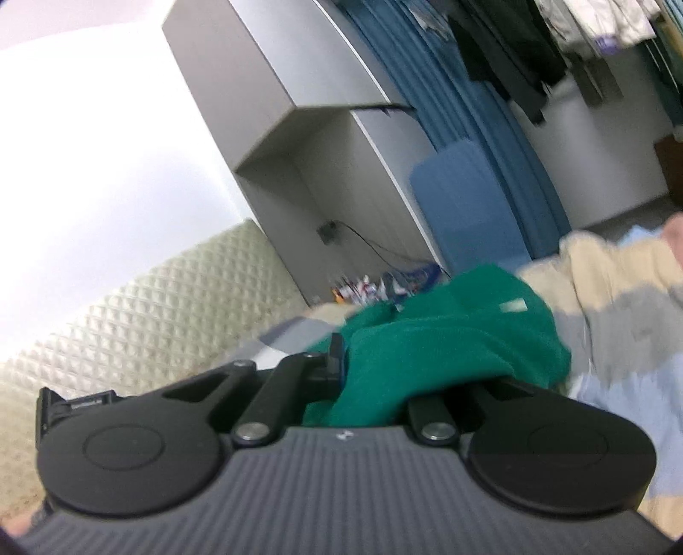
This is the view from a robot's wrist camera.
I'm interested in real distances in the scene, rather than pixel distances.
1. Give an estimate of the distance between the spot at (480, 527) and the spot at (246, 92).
141.5 centimeters
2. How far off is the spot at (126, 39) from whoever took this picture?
106.4 centimeters
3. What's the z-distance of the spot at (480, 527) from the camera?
3.2 centimeters
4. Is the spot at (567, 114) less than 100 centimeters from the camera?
no
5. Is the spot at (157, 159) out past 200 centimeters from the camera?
no
